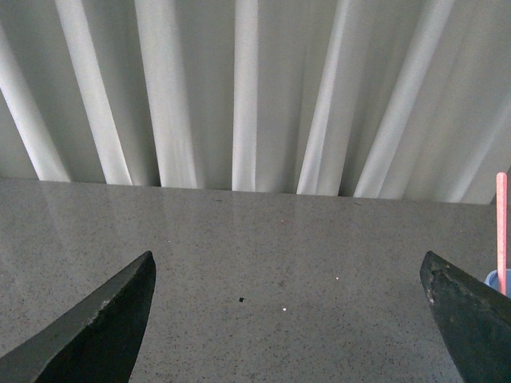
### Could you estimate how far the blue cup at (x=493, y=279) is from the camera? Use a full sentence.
In this image, the depth of the blue cup at (x=493, y=279) is roughly 34.1cm.

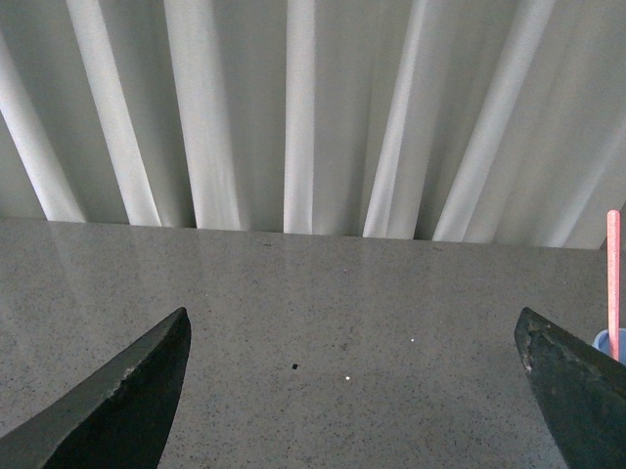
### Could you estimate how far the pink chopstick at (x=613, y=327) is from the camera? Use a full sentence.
In this image, the depth of the pink chopstick at (x=613, y=327) is roughly 31.6cm.

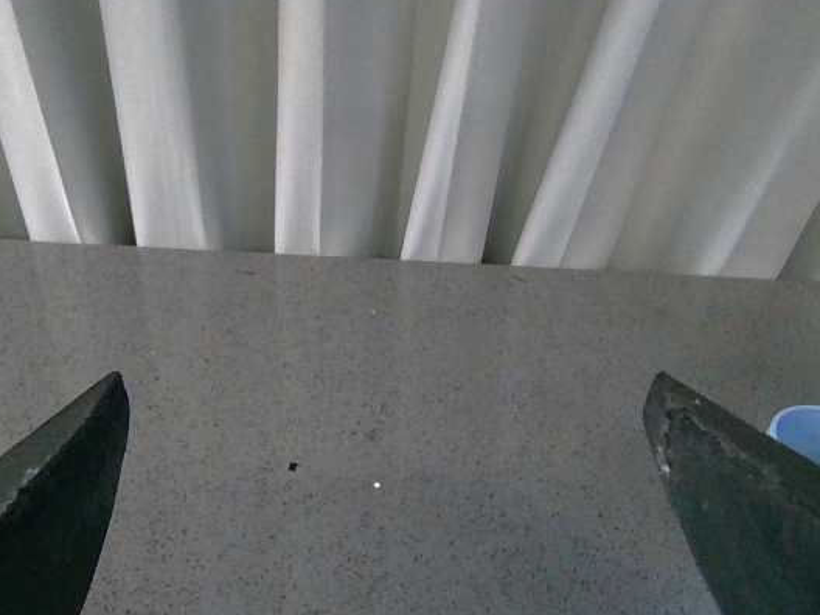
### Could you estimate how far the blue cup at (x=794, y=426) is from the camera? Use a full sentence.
In this image, the depth of the blue cup at (x=794, y=426) is roughly 34.3cm.

